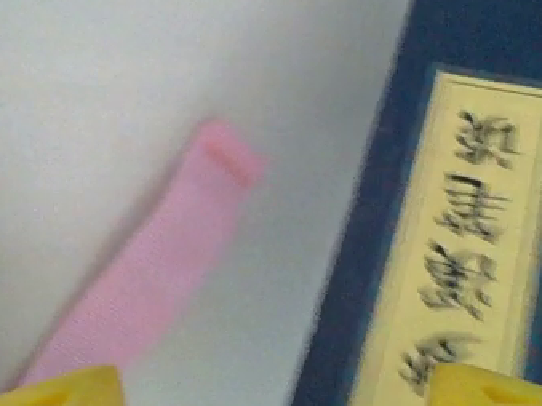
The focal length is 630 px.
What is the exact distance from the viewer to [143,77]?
0.189m

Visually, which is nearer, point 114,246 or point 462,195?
point 462,195

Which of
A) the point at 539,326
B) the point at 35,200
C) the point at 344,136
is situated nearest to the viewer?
the point at 539,326

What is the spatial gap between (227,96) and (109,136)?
0.042m

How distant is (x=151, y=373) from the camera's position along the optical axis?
0.193 meters

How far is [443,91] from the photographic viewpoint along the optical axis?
0.145 meters

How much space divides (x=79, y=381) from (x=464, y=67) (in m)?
0.108

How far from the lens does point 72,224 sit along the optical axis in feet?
0.587

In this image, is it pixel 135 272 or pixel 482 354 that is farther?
pixel 135 272

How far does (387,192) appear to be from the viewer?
0.463ft

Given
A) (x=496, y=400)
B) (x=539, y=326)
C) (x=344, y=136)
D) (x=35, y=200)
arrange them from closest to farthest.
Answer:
1. (x=496, y=400)
2. (x=539, y=326)
3. (x=35, y=200)
4. (x=344, y=136)

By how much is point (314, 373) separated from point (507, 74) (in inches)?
3.14

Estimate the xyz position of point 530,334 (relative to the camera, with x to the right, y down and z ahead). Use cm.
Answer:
(5.1, 2.6, 12.6)

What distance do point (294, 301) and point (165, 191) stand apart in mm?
62

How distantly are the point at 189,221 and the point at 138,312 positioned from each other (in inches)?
1.24

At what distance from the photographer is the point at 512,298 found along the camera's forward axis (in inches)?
5.08

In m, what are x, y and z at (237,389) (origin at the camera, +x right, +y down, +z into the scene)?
(-0.011, 0.061, 0.210)

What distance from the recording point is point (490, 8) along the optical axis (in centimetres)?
14.9

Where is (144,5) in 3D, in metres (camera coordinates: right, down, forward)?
(-0.039, -0.060, 0.188)

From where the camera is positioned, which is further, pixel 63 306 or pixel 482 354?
pixel 63 306

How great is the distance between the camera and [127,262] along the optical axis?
0.188 m

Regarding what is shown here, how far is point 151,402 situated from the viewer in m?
0.194

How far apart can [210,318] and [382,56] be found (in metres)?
0.117
